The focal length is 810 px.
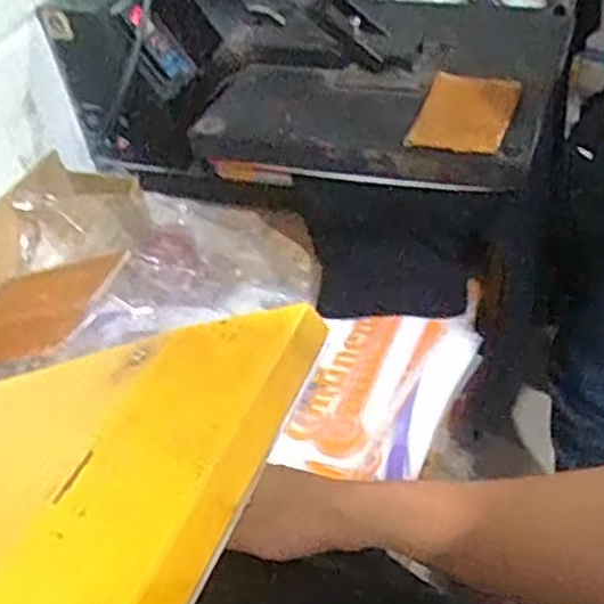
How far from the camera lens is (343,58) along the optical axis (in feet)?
3.368

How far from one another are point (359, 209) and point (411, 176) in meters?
0.086

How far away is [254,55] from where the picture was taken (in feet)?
3.492

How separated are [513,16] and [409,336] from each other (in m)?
0.626

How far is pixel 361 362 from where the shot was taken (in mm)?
880

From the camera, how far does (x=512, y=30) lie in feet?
4.165

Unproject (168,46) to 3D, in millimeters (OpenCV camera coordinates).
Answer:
(-158, -309, 1035)

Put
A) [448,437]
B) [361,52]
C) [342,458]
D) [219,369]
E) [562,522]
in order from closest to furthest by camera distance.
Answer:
[219,369], [562,522], [342,458], [361,52], [448,437]

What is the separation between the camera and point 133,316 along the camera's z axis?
0.868 m

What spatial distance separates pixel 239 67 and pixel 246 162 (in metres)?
0.161

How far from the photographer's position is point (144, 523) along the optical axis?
11.86 inches

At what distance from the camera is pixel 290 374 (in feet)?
1.213

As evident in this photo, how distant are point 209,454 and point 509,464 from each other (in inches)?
53.92

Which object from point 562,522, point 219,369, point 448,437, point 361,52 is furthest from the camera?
point 448,437

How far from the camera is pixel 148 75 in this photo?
3.386 ft

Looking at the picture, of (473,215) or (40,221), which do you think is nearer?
(473,215)

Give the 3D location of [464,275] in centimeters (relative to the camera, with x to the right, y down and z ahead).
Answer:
(20.2, -3.3, 99.2)

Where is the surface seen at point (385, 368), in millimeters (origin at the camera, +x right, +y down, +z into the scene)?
(91, 73, 874)

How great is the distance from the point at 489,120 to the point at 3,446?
0.667m

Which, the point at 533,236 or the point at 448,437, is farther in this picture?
the point at 448,437

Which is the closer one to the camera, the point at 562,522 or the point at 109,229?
the point at 562,522

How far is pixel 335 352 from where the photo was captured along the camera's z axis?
89.3 cm
